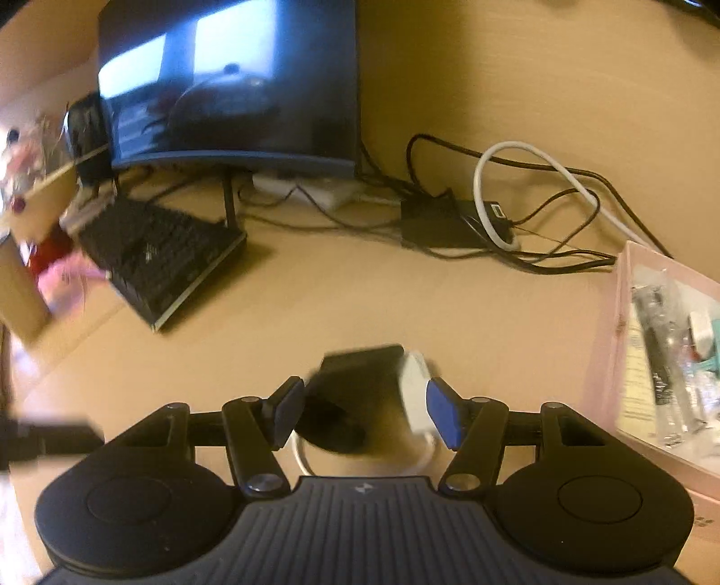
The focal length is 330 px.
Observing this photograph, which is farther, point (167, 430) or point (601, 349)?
point (601, 349)

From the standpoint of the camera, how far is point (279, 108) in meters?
0.270

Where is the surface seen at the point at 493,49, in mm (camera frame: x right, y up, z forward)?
(131, 254, 237)

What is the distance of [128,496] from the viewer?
0.043 metres

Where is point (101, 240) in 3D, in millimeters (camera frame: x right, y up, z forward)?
(-368, 96, 365)

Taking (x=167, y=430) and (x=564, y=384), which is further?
(x=564, y=384)

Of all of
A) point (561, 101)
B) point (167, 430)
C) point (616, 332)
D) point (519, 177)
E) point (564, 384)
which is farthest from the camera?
point (519, 177)

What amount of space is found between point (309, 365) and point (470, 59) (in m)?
0.329

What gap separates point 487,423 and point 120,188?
0.982m

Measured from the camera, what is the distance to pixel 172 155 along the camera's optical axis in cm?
42.3

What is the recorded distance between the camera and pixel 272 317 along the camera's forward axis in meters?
0.273

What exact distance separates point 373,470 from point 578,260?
287 millimetres

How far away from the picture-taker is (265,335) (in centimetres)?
25.6

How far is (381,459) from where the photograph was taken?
17.4 cm

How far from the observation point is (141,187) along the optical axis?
0.644m

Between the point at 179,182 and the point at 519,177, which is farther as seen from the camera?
the point at 179,182

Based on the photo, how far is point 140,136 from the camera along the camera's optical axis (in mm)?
461

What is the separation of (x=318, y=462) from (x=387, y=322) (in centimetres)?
12.1

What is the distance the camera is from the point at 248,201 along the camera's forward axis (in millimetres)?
467

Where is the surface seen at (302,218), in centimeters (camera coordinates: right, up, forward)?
(-7.2, 11.2, 40.5)

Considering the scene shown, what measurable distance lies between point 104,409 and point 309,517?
0.248m

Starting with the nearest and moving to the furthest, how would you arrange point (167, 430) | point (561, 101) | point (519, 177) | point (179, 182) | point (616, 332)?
point (167, 430)
point (616, 332)
point (561, 101)
point (519, 177)
point (179, 182)

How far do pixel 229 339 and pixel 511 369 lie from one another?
21.5cm
